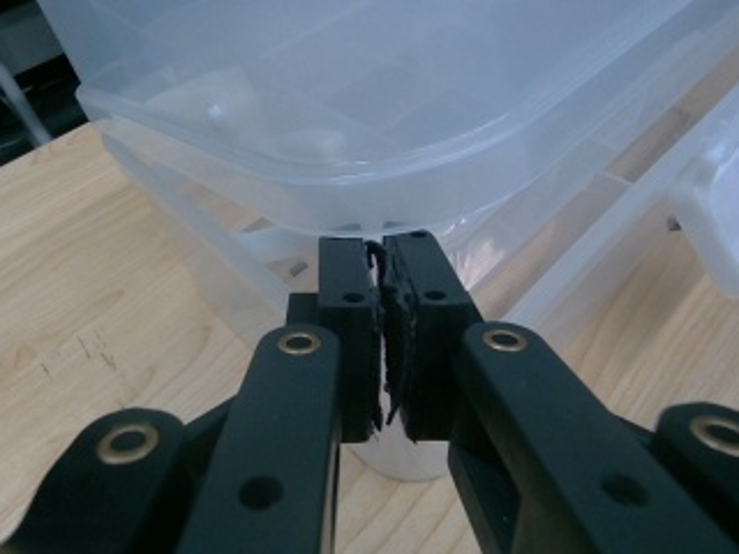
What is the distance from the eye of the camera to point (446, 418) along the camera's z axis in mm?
92

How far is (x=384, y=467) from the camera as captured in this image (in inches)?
7.83

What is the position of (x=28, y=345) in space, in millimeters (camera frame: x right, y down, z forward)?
(-181, 36, 254)

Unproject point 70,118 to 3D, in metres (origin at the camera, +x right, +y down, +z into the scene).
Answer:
(-1.000, -0.529, 1.604)

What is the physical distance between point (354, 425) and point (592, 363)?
0.174 metres

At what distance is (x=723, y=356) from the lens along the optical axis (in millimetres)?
230

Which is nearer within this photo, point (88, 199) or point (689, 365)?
point (689, 365)

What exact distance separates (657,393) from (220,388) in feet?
0.631

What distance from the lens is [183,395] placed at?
0.230 meters

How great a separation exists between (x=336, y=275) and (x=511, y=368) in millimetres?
38

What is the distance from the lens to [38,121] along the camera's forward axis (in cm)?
142.5

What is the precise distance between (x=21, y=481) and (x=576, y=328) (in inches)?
10.09

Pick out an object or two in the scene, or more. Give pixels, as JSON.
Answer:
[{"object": "box", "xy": [366, 105]}]

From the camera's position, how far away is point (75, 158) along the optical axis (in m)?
0.358

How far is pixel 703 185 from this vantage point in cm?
17.0

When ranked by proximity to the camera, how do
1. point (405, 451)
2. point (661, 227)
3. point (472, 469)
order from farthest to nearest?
point (661, 227) > point (405, 451) > point (472, 469)

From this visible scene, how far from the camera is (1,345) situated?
0.255 meters

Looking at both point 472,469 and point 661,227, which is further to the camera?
point 661,227
